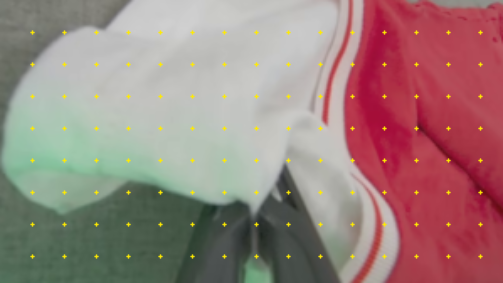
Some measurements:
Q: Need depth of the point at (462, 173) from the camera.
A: Approximately 19.8 cm.
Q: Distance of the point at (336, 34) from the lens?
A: Approximately 13.8 cm.
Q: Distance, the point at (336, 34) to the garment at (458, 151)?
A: Approximately 10.0 cm.
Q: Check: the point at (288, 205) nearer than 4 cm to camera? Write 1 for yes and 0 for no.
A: 0
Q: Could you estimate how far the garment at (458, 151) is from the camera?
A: Approximately 19.2 cm.
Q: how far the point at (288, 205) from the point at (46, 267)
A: Approximately 5.2 cm.
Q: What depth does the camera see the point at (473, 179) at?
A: Approximately 20.1 cm.
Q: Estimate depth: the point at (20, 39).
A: Approximately 8.5 cm.
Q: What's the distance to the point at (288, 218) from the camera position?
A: Approximately 7.8 cm.
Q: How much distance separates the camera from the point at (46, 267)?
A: Approximately 8.3 cm.
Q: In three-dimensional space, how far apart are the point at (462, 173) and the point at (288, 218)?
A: Approximately 15.6 cm.
